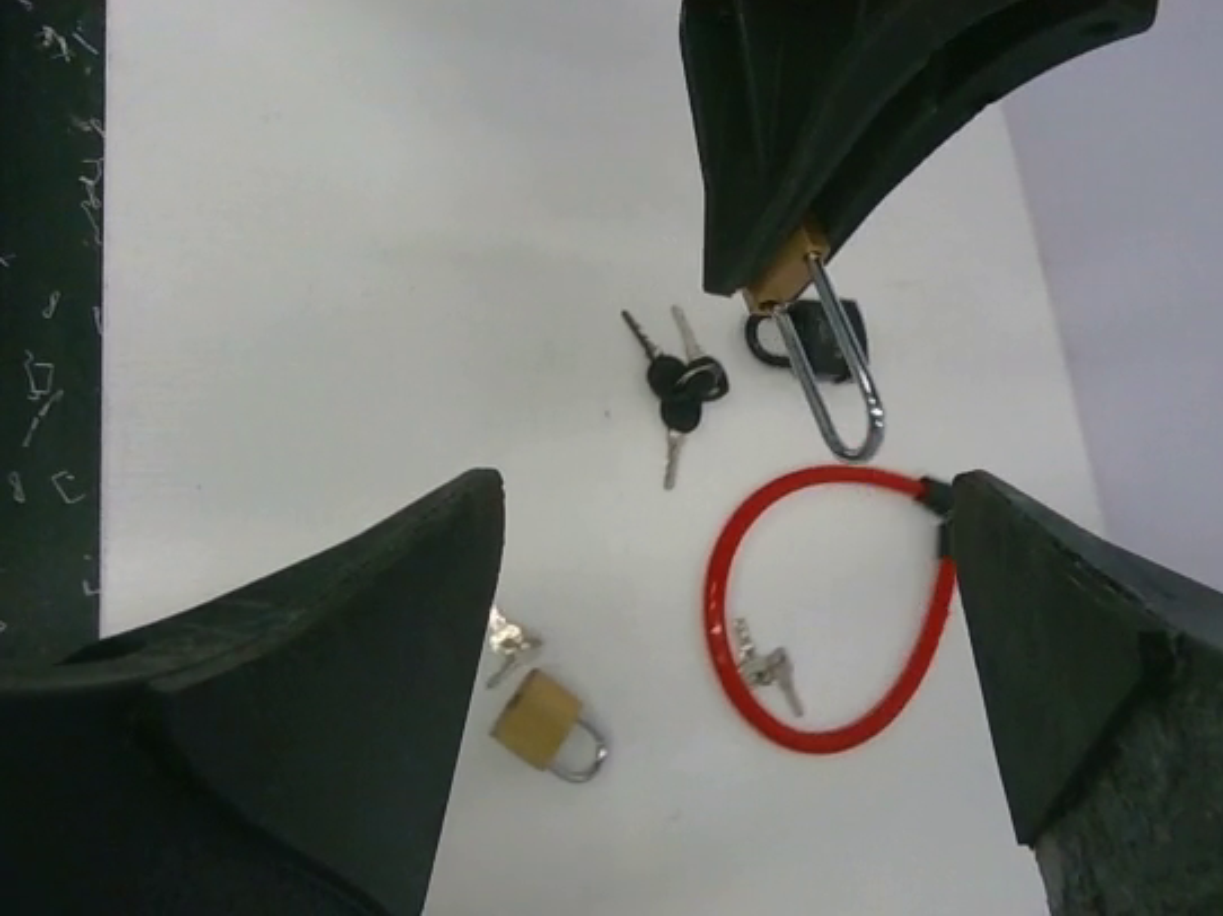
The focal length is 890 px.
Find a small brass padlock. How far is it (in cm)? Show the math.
Pixel: (538, 718)
Endpoints: (533, 764), (579, 700)
Size in the image = √((579 - 533)² + (764 - 700)²) = 79 px
Real size ≈ 3.5 cm
Depth = focal length · real size / size in the image = 890 · 3.5 / 79 = 39.4 cm
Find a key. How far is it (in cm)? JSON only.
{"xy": [664, 368], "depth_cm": 52.1}
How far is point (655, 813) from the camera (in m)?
0.453
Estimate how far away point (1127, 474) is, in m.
0.731
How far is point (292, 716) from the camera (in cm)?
7.9
